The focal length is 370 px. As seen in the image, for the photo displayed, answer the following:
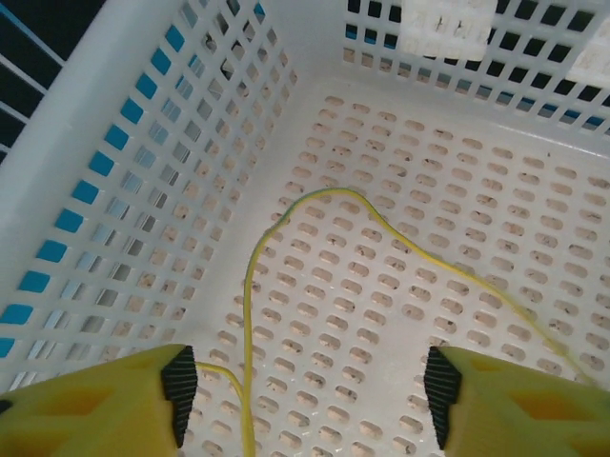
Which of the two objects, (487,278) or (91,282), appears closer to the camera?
(91,282)

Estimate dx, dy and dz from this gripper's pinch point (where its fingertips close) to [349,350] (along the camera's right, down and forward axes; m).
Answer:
(0.020, 0.025, 0.084)

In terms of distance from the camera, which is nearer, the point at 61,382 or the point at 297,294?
the point at 61,382

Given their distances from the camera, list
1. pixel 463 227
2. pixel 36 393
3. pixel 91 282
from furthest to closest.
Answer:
pixel 463 227
pixel 91 282
pixel 36 393

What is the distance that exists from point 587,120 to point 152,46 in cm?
19.8

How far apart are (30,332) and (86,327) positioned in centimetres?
2.4

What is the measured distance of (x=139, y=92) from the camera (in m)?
0.124

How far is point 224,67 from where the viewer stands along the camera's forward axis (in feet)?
0.531

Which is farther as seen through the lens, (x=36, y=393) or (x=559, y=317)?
(x=559, y=317)

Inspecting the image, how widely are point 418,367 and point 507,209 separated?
0.294ft

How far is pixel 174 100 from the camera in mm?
140

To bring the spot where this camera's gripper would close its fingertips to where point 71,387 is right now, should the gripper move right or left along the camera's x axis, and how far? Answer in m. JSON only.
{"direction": "left", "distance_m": 0.046}

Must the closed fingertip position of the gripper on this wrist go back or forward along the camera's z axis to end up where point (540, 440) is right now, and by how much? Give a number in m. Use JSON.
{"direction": "back", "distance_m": 0.039}

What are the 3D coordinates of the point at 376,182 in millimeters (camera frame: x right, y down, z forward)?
(38, -24, 197)

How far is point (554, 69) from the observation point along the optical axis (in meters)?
0.162

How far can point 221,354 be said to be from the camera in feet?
0.602

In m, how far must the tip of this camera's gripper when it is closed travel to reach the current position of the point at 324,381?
0.091

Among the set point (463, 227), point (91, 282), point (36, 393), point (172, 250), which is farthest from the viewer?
point (463, 227)

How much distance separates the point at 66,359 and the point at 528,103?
0.754 feet

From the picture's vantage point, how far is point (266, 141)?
20.0 cm

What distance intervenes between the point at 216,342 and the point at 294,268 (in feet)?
0.177

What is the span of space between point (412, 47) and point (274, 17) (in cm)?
6.8

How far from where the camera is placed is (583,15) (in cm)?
14.3

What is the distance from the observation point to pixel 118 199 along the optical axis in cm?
13.2

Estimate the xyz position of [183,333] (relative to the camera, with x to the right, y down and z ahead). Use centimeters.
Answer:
(-6.0, 5.3, 18.4)

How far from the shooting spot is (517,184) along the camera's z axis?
0.188 meters

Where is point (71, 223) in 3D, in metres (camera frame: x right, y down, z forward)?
(-0.078, -0.002, 0.123)
